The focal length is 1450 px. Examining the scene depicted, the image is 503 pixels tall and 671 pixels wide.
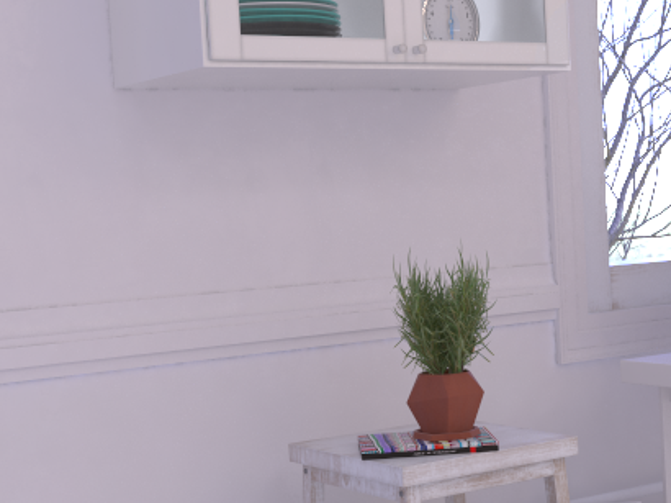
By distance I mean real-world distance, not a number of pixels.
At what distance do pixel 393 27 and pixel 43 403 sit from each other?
96 centimetres

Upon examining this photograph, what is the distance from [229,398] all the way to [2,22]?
85 cm

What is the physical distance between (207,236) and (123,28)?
0.44m

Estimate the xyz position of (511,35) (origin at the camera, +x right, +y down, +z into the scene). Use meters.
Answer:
(0.34, -0.42, 2.84)

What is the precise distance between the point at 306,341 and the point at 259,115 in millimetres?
477

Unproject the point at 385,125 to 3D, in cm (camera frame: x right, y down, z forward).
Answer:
(11, -27, 316)

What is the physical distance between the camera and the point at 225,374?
2952 mm

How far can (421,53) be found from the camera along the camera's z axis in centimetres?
270

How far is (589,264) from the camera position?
3.51m

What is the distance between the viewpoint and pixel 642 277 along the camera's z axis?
3600 millimetres

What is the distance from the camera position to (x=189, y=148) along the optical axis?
2915 mm

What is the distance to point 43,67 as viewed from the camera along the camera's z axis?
9.06ft

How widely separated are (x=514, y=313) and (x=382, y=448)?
84cm

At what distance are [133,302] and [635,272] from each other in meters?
1.36

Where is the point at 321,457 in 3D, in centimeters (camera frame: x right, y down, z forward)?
(-3, 39, 271)

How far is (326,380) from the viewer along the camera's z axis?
10.1ft

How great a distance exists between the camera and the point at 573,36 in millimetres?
3438

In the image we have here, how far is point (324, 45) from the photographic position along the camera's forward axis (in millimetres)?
2617
